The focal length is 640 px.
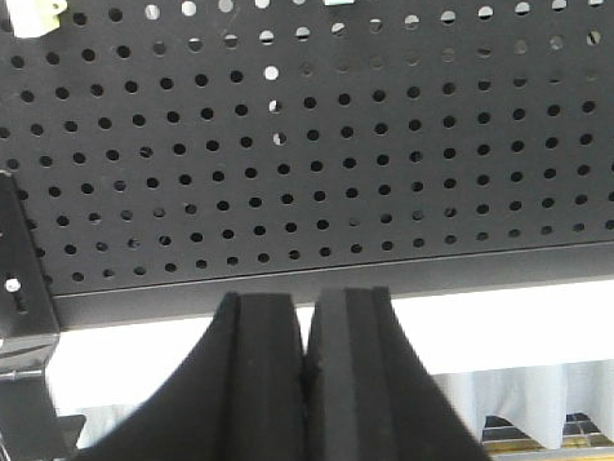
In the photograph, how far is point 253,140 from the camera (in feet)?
0.979

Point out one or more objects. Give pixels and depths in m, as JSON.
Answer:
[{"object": "black metal bracket", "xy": [3, 279], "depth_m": 0.329}]

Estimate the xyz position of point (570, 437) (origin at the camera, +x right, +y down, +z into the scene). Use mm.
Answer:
(525, 408, 1327)

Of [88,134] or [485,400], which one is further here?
[485,400]

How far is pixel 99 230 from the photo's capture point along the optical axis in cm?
32.0

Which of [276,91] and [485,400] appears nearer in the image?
[276,91]

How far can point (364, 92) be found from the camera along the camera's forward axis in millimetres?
291

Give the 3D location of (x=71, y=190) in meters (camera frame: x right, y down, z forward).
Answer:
(-0.114, -0.019, 0.310)

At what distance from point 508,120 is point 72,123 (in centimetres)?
21.0

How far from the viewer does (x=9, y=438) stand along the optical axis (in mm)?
336

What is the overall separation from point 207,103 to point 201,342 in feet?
0.685

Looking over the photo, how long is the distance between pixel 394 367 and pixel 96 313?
0.934ft

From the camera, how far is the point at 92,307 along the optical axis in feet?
1.125

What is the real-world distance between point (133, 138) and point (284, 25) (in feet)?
0.292

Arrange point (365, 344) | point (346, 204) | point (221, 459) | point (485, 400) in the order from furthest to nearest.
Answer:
point (485, 400) → point (346, 204) → point (365, 344) → point (221, 459)

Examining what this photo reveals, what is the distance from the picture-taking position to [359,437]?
77 mm

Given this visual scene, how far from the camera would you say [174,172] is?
1.003ft

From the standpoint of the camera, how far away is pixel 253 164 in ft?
1.000
